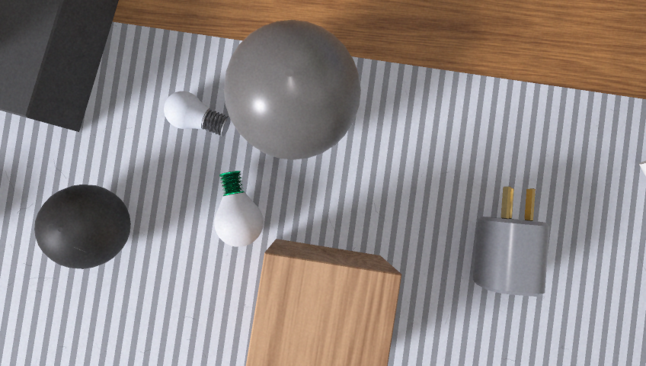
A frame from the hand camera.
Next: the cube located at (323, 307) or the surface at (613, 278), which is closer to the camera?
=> cube located at (323, 307)
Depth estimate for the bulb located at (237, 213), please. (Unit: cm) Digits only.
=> 21.9
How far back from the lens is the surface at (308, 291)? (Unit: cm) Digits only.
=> 18.4
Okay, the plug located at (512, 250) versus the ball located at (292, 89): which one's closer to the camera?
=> ball
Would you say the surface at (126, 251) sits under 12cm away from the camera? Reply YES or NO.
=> NO.
